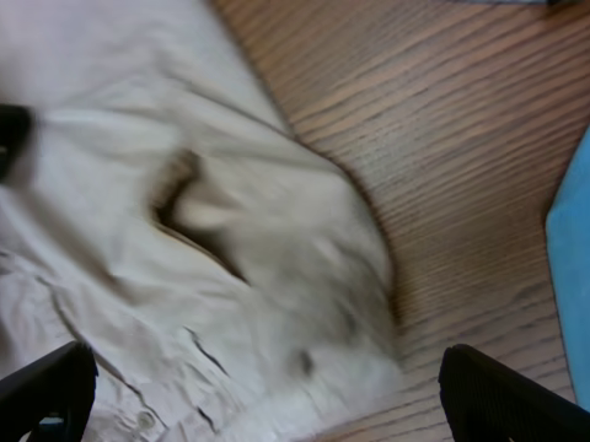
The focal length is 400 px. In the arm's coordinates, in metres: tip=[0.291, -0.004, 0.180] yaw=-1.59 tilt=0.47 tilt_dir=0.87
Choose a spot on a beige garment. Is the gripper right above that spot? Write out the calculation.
Beige garment: pixel (223, 302)
Where the gripper would land: (371, 237)
Error right in the picture ~ -0.112 m
Error up in the picture ~ -0.062 m
Picture right, in the arm's axes = (cos(yaw), sin(yaw)) = (cos(-1.59), sin(-1.59)) = (-0.019, -1.000)
Picture up, in the arm's axes = (-sin(yaw), cos(yaw)) = (1.000, -0.019)
Move = error right * picture right + error up * picture up = -0.112 * (-0.019, -1.000) + (-0.062) * (1.000, -0.019) = (-0.060, 0.113) m
Goal = tip + move = (0.291, -0.004) + (-0.060, 0.113) = (0.231, 0.109) m
Length of the move = sqrt((-0.060)**2 + 0.113**2) = 0.128 m
Lined up (within 0.02 m)? 0.128 >= 0.02, so no
